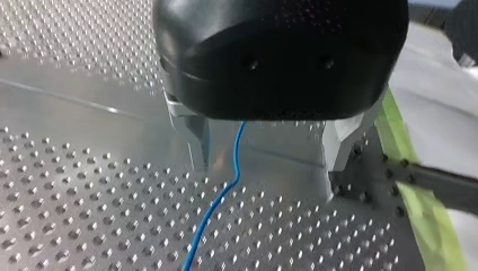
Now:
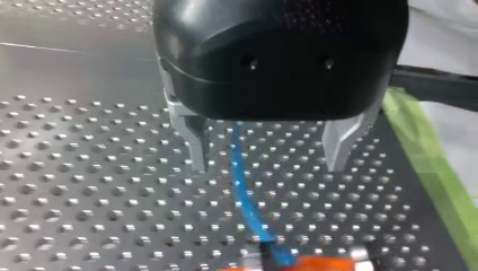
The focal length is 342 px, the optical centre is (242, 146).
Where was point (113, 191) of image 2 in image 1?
[117, 246]
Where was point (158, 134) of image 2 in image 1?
[173, 199]
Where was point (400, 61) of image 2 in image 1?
[438, 164]
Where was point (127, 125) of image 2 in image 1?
[149, 186]
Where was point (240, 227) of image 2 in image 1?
out of view
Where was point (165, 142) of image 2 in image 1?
[177, 208]
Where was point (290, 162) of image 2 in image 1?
[293, 250]
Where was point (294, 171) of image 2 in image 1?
[295, 260]
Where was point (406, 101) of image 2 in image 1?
[434, 207]
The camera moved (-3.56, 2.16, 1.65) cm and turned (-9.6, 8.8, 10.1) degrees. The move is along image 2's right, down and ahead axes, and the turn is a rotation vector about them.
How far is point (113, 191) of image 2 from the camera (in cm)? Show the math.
Match in image 1: (117, 246)
Lens distortion: small
Corrected for the turn = (117, 246) rotated by (9.6, -8.8, -10.1) degrees = (76, 216)
Disparity in x = 76 − 113 = -37 px
Pixels from centre = 76 − 242 = -166 px
Depth = (focal length × move right − pixels from centre × move ahead) ÷ disparity = (342 × (-3.56) − (-166) × 1.65) ÷ (-37) = (-1217.52 − (-273.9)) ÷ (-37) = -943.62 ÷ (-37) = 25.5 cm
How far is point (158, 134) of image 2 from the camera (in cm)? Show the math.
Match in image 1: (173, 199)
Lens distortion: small
Corrected for the turn = (173, 199) rotated by (9.6, -8.8, -10.1) degrees = (124, 159)
Disparity in x = 124 − 158 = -34 px
Pixels from centre = 124 − 242 = -118 px
Depth = (focal length × move right − pixels from centre × move ahead) ÷ disparity = (342 × (-3.56) − (-118) × 1.65) ÷ (-34) = (-1217.52 − (-194.7)) ÷ (-34) = -1022.82 ÷ (-34) = 30.1 cm
